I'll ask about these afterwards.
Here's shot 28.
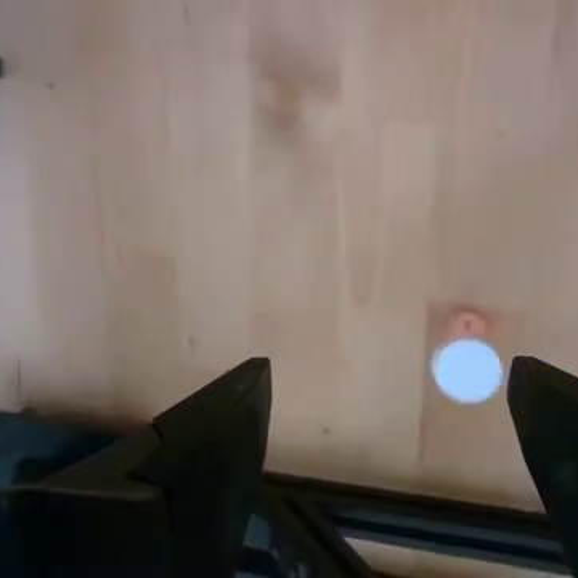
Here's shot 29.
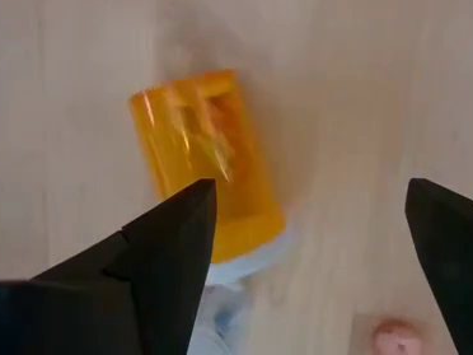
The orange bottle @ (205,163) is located 4 cm from the end effector's fingertips.
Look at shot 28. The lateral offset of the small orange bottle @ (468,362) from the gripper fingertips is 4 cm right.
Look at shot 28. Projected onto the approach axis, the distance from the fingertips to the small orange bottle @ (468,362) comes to 8 cm.
